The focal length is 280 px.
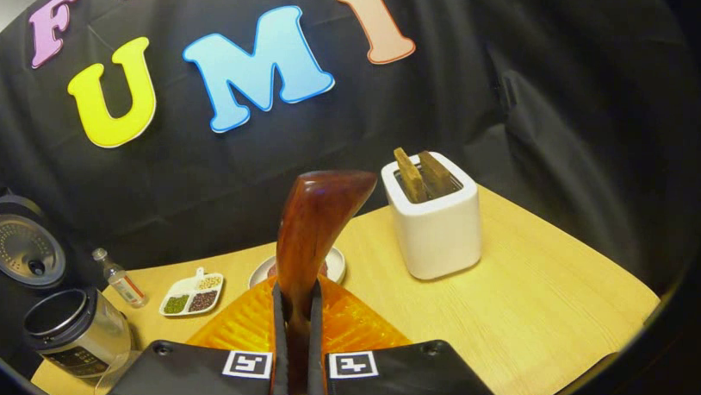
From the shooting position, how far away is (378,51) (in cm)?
70.3

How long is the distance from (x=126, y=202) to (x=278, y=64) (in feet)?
2.220

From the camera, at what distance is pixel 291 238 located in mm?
98

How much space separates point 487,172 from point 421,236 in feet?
2.106

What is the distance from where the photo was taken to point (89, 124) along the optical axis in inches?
20.98

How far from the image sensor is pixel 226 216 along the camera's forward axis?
0.762 m

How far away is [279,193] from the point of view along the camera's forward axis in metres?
0.779

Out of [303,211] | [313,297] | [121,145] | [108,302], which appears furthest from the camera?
[121,145]

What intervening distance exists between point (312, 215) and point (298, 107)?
690 mm

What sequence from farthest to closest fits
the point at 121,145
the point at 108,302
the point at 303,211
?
1. the point at 121,145
2. the point at 108,302
3. the point at 303,211

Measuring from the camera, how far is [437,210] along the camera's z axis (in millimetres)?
350

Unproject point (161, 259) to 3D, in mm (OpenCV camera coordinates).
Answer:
(-612, 264, 750)

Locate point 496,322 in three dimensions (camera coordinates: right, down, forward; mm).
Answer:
(202, 195, 294)

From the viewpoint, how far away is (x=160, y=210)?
2.291 feet

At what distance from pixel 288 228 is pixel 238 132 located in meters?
0.691

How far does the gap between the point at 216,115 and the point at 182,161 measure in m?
0.183

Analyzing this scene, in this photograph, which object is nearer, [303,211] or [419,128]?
[303,211]

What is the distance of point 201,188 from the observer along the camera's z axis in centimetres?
71.5

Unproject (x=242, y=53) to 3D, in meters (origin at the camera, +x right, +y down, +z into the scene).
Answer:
(-0.287, -0.443, 0.619)

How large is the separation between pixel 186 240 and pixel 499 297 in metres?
0.837

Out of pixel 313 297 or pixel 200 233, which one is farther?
pixel 200 233

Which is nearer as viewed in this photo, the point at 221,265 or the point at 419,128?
the point at 221,265

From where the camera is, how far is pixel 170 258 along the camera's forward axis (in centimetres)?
75.9
